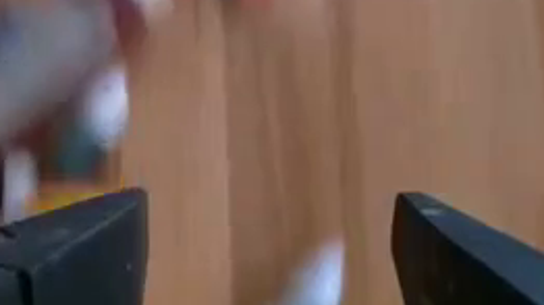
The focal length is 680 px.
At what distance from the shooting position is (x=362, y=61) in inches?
11.11

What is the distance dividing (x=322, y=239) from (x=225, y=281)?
0.134 feet

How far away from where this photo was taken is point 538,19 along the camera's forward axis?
287 millimetres

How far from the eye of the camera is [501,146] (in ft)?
0.903

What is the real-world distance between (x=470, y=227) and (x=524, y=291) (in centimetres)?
2.0

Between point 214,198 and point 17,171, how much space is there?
7.7 centimetres

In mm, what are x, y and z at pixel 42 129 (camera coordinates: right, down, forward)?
(-89, -9, 255)

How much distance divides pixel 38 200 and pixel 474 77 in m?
0.180

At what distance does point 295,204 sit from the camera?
0.269 m

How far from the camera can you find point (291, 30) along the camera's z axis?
28.5cm

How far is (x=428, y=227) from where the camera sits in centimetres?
9.4

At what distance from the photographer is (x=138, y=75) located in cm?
28.0

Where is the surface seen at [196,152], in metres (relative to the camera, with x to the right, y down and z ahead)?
(-0.031, 0.000, 0.273)

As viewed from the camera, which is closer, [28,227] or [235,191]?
[28,227]

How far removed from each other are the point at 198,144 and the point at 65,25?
0.071 metres

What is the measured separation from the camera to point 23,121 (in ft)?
0.820

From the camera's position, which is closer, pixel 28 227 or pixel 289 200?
pixel 28 227

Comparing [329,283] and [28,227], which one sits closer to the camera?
[28,227]

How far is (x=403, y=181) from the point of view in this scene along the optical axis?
0.892 feet

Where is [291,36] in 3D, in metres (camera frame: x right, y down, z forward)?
(0.008, -0.049, 0.284)

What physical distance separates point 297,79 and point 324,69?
0.040ft
